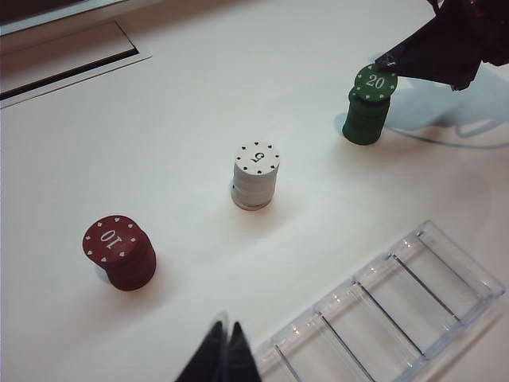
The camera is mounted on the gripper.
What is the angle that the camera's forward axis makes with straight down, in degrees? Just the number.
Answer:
36
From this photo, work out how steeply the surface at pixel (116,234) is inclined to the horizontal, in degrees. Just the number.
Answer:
1
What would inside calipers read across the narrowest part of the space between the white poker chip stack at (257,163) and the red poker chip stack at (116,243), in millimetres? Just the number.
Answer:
83
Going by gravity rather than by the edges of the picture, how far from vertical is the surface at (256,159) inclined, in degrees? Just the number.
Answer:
88
